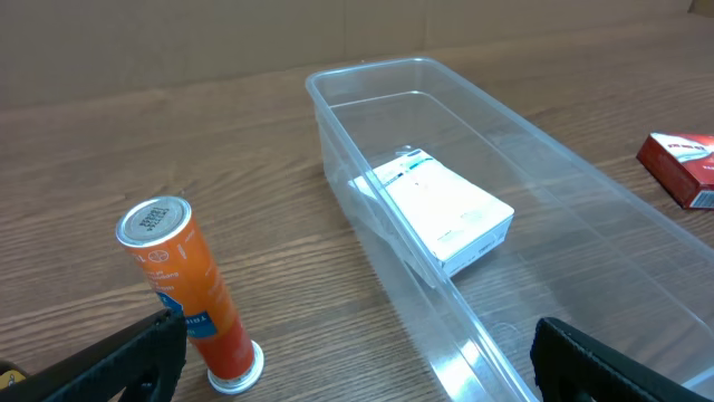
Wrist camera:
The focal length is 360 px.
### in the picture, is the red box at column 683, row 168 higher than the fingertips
Yes.

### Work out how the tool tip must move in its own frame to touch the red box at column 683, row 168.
Right by 308 millimeters; down by 48 millimeters; forward by 250 millimeters.

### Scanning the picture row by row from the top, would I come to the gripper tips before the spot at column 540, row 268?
No.

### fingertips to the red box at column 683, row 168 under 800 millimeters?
Yes.

